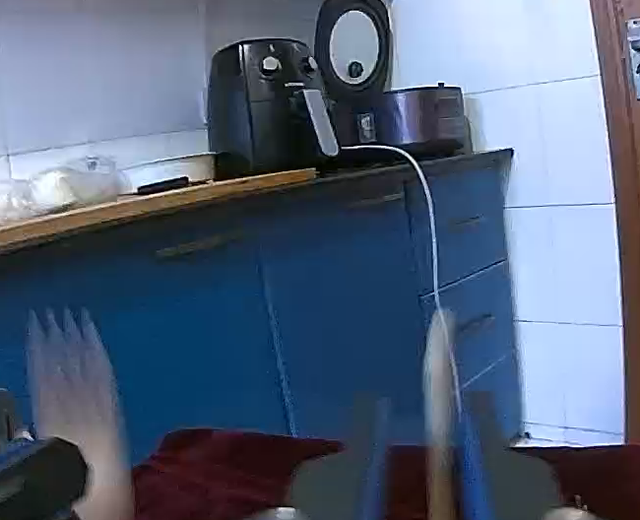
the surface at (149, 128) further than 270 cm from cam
no
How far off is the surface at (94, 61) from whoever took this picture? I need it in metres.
1.210 m
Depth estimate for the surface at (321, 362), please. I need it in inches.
39.6 in
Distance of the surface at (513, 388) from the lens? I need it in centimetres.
149.4 cm
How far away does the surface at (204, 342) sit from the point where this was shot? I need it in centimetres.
84.0 cm
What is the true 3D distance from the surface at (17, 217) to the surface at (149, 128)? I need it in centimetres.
47.3 cm
